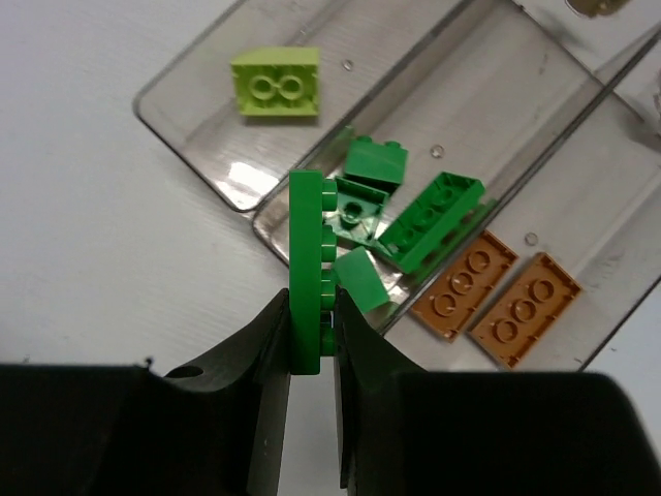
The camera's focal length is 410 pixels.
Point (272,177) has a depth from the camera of 24.5 cm.
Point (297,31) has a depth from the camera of 25.3 cm.
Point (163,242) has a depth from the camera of 24.1 cm.
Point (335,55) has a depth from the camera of 25.3 cm.
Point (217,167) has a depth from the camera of 24.5 cm.
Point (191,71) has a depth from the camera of 25.0 cm.
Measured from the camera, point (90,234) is 24.0 cm away.
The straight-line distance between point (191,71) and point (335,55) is 9.0 cm.
